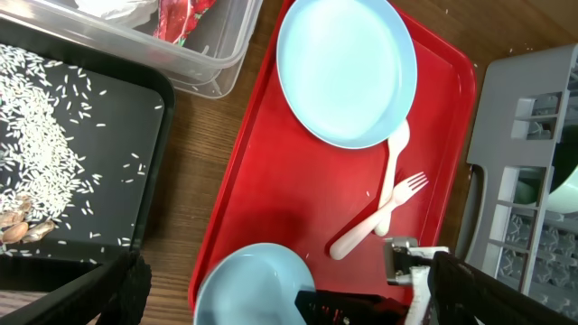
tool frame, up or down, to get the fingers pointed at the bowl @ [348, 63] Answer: Up
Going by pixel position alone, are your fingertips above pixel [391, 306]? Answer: Yes
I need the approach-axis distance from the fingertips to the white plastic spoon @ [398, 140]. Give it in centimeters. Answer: 27.3 cm
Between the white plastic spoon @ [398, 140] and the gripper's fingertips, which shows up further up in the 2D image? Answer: The white plastic spoon @ [398, 140]
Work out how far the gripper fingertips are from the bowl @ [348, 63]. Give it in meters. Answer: 0.300 m
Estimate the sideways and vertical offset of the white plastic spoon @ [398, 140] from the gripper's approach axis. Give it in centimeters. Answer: Right by 13.7 cm; down by 6.4 cm
